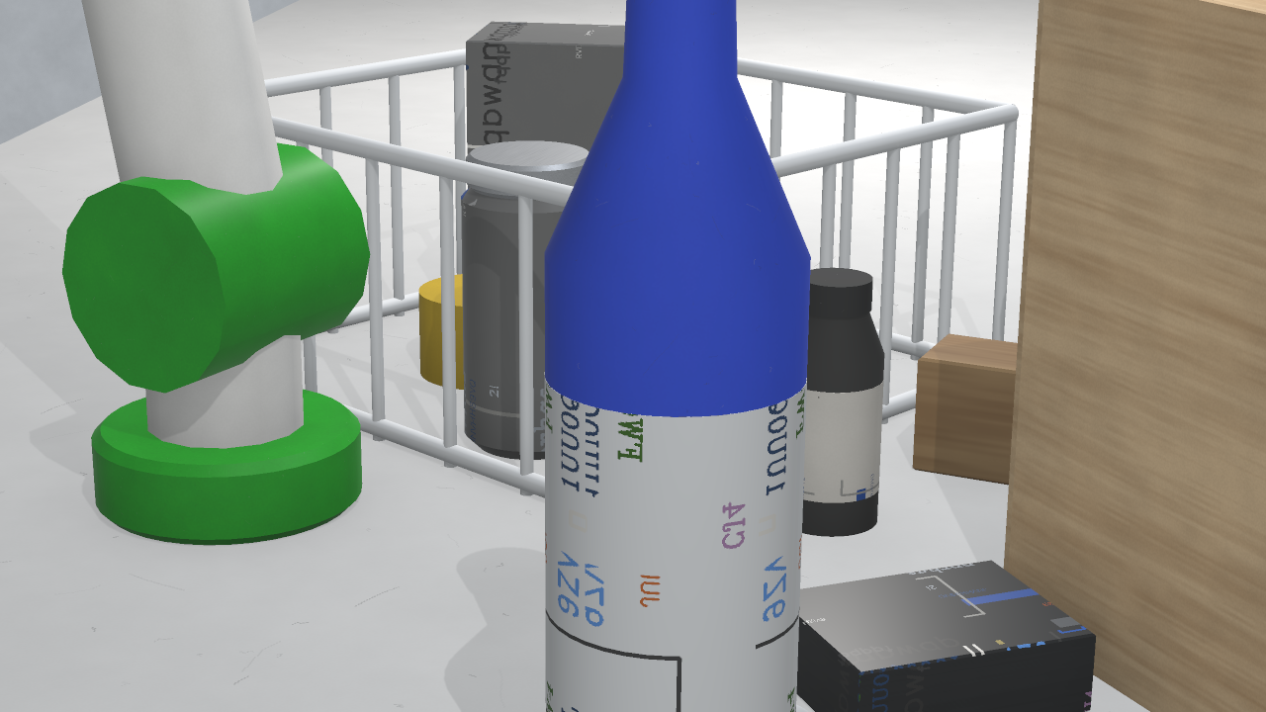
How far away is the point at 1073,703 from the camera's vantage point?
0.779 metres

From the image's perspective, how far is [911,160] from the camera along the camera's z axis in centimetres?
162.8

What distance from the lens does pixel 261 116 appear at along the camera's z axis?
0.918m

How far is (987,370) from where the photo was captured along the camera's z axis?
983mm

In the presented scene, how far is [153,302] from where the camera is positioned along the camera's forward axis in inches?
35.42

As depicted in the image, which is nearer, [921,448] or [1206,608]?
[1206,608]

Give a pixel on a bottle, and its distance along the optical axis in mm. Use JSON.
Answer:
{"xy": [842, 405], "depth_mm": 918}

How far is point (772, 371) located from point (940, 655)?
0.175m

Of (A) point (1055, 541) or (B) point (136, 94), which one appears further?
(B) point (136, 94)

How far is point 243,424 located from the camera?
929mm

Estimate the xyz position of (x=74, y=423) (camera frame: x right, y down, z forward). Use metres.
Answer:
(-0.263, 0.032, 1.063)

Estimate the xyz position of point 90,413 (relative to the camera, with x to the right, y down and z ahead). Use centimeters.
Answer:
(-25.9, 2.8, 107.7)

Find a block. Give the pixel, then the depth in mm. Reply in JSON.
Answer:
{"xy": [965, 408], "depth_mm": 993}

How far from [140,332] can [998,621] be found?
363mm

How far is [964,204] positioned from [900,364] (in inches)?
14.34

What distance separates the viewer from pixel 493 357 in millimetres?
1004

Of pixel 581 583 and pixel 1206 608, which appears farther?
pixel 1206 608

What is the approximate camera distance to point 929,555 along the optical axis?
91.7 centimetres

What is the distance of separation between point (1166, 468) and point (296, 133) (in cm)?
45.5
